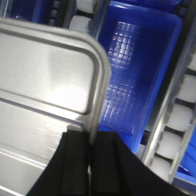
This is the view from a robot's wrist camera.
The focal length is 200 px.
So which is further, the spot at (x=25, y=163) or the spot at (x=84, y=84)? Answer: the spot at (x=25, y=163)
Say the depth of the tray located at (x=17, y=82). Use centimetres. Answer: 13.0cm
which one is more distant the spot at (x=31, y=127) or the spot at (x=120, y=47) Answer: the spot at (x=120, y=47)
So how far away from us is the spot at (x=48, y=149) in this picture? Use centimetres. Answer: 13.9cm
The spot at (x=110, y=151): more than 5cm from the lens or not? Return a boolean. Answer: true
